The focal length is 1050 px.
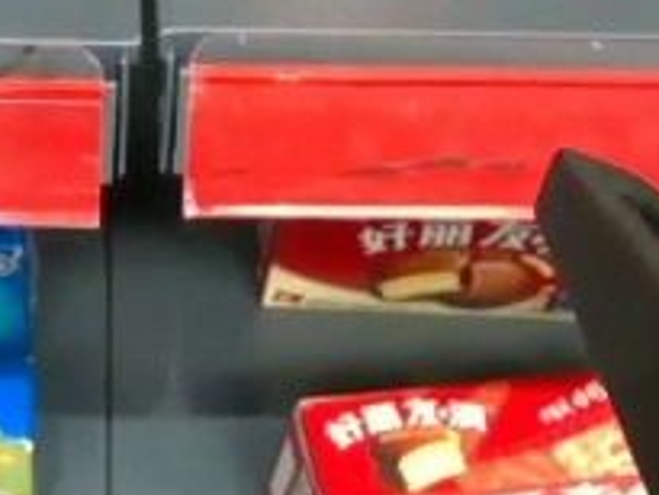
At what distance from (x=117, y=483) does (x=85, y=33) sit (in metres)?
0.383

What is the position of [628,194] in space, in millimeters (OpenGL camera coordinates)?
(30, 6, -121)

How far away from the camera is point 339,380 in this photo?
0.644 meters

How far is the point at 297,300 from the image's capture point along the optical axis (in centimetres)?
66.7

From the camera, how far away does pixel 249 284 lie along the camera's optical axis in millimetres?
670

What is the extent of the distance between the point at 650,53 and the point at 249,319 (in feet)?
1.357

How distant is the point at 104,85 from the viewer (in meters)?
0.245

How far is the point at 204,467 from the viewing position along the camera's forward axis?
59.6cm

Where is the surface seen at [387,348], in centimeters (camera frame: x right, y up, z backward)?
(3.1, -6.0, -66.3)

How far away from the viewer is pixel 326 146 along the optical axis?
0.859 ft

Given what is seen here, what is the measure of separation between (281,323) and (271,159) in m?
0.405

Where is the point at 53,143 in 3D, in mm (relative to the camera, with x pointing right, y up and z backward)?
(-67, 25, -248)

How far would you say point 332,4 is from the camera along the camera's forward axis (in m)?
0.263

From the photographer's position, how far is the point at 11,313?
1.828 feet

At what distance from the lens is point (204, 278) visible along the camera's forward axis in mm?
666

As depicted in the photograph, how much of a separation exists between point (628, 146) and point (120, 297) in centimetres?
42.5
